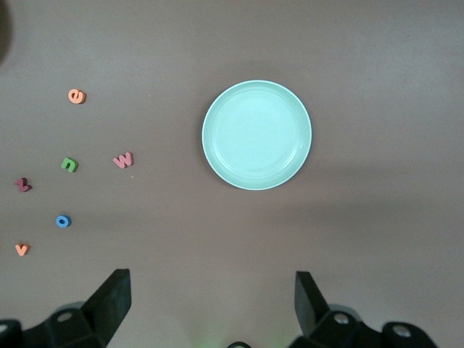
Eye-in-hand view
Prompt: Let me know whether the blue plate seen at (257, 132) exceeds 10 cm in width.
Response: Yes.

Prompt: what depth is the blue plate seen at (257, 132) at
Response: The blue plate seen at (257, 132) sits about 525 mm away.

